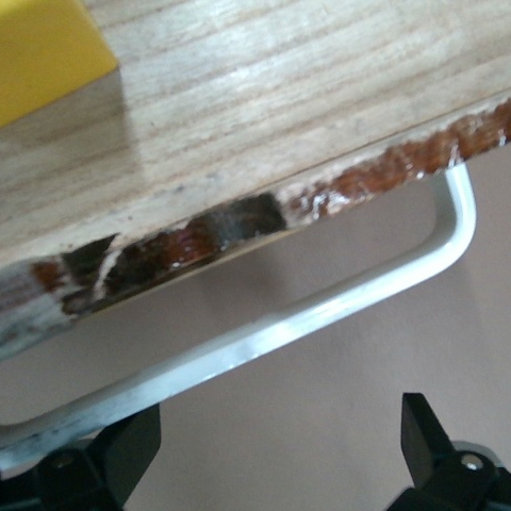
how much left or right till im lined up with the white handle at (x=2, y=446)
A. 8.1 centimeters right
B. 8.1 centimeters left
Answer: B
